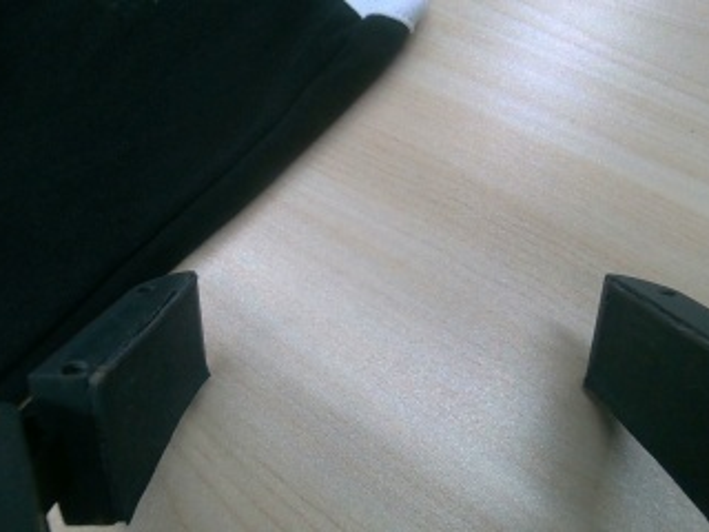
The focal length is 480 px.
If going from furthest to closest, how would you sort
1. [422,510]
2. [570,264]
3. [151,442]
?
[570,264] → [422,510] → [151,442]

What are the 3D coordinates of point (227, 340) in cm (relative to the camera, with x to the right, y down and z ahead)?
(-3.2, 1.9, 12.1)

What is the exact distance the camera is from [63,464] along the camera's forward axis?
0.063 m

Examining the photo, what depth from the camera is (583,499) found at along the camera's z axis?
0.342ft

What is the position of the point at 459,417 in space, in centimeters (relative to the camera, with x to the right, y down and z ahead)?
(2.4, 3.5, 11.2)

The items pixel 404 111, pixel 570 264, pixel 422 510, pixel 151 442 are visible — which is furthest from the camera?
pixel 404 111

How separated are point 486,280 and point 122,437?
0.302 ft

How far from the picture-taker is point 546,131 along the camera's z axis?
14.6 cm

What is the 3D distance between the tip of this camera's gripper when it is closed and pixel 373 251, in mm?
22

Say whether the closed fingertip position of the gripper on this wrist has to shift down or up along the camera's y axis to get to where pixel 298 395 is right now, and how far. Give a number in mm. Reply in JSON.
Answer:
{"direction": "down", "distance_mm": 24}

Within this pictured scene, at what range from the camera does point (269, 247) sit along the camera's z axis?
0.430 ft

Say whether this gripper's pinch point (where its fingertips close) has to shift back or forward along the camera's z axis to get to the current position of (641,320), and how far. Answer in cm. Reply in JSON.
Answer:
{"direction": "back", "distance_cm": 3.3}

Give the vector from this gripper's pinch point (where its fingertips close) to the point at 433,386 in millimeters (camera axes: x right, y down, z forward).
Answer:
(11, 22, 3)

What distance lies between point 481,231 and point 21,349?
0.405 ft

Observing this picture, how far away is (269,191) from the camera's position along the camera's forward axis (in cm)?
13.9

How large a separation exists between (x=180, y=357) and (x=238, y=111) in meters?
0.102

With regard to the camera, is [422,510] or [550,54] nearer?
[422,510]

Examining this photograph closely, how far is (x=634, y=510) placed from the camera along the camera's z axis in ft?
0.337

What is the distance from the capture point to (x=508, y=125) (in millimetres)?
151

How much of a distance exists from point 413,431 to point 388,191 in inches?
2.59

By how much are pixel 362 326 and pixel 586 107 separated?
0.102 m

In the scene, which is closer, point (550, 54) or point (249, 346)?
point (249, 346)

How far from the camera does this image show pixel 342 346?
119mm

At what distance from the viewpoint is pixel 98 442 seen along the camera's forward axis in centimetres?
6.2

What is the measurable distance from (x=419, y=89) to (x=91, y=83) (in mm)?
115

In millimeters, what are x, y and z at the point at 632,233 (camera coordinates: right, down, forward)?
(75, -9, 130)
